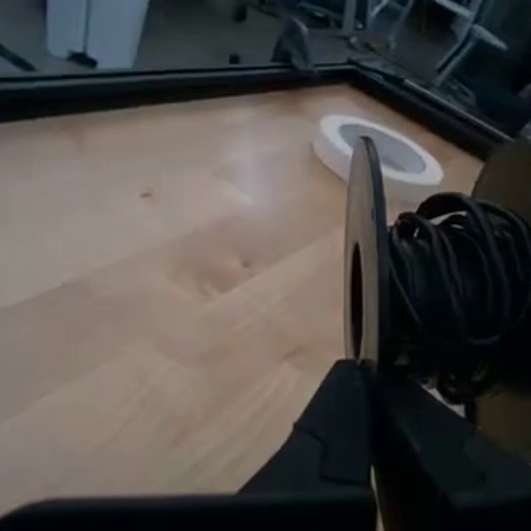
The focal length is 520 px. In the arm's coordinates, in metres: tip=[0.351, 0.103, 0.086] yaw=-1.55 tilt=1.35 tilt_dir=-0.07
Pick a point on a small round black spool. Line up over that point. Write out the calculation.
Small round black spool: at (465, 283)
Spot straight below the gripper: below the image
Gap right in the image ≈ 0.012 m
Gap up in the image ≈ 0.014 m
Image right, in the arm's axes = (cos(yaw), sin(yaw)) = (cos(-1.55), sin(-1.55)) = (0.021, -1.000)
Image up, in the arm's axes = (-sin(yaw), cos(yaw)) = (1.000, 0.021)
Move = gap right * image right + gap up * image up = 0.012 * (0.021, -1.000) + 0.014 * (1.000, 0.021) = (0.014, -0.012) m
Goal = tip + move = (0.351, 0.103) + (0.014, -0.012) = (0.365, 0.091) m
Length of the move = sqrt(0.014^2 + (-0.012)^2) = 0.018 m
Lined up to begin with (within 0.02 m)? 0.018 < 0.02, so yes
